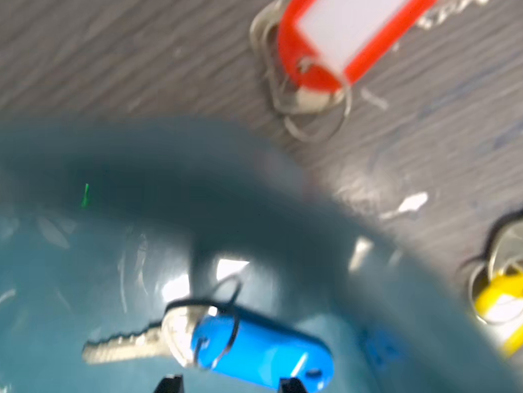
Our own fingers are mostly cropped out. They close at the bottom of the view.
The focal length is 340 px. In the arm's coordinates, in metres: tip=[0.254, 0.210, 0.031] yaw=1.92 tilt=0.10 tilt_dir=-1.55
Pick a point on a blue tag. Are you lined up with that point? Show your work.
Blue tag: pixel (272, 354)
Where the gripper would land: (246, 346)
Error right in the image ≈ 0.008 m
Error up in the image ≈ -0.004 m
Image right, in the arm's axes = (cos(yaw), sin(yaw)) = (cos(1.92), sin(1.92)) = (-0.342, 0.940)
Image up, in the arm's axes = (-sin(yaw), cos(yaw)) = (-0.940, -0.342)
Move = error right * image right + error up * image up = 0.008 * (-0.342, 0.940) + (-0.004) * (-0.940, -0.342) = (0.001, 0.009) m
Target = tip + move = (0.254, 0.210) + (0.001, 0.009) = (0.255, 0.219) m
Distance to move = sqrt(0.001^2 + 0.009^2) = 0.009 m
Lined up (within 0.02 m)? 0.009 < 0.02, so yes
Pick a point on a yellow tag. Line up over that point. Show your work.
Yellow tag: pixel (517, 303)
Where the gripper would land: (246, 346)
Error right in the image ≈ 0.076 m
Error up in the image ≈ 0.020 m
Image right, in the arm's axes = (cos(yaw), sin(yaw)) = (cos(1.92), sin(1.92)) = (-0.342, 0.940)
Image up, in the arm's axes = (-sin(yaw), cos(yaw)) = (-0.940, -0.342)
Move = error right * image right + error up * image up = 0.076 * (-0.342, 0.940) + 0.020 * (-0.940, -0.342) = (-0.045, 0.065) m
Target = tip + move = (0.254, 0.210) + (-0.045, 0.065) = (0.209, 0.275) m
Distance to move = sqrt((-0.045)^2 + 0.065^2) = 0.079 m
Lined up to begin with (within 0.02 m)? 0.079 >= 0.02, so no
